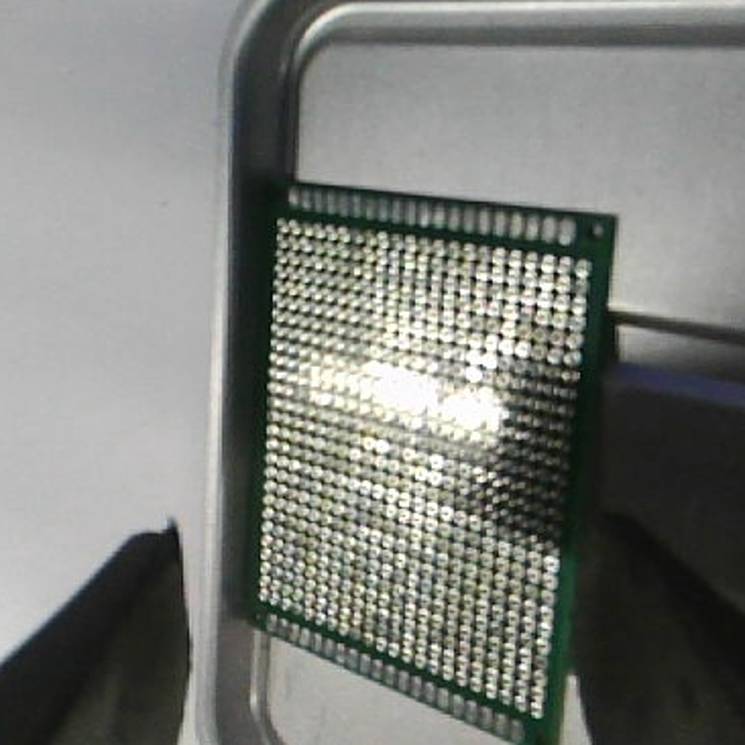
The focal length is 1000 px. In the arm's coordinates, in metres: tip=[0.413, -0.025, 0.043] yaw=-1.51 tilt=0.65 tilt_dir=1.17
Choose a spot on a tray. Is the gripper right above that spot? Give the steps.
Tray: pixel (249, 188)
Where the gripper would land: (521, 524)
Error right in the picture ≈ -0.046 m
Error up in the picture ≈ 0.051 m
Picture right, in the arm's axes = (cos(yaw), sin(yaw)) = (cos(-1.51), sin(-1.51)) = (0.061, -0.998)
Picture up, in the arm's axes = (-sin(yaw), cos(yaw)) = (0.998, 0.061)
Move = error right * picture right + error up * picture up = -0.046 * (0.061, -0.998) + 0.051 * (0.998, 0.061) = (0.048, 0.049) m
New position = tip + move = (0.413, -0.025) + (0.048, 0.049) = (0.461, 0.024) m
Length of the move = sqrt(0.048^2 + 0.049^2) = 0.069 m
Lined up (within 0.02 m)? 0.069 >= 0.02, so no
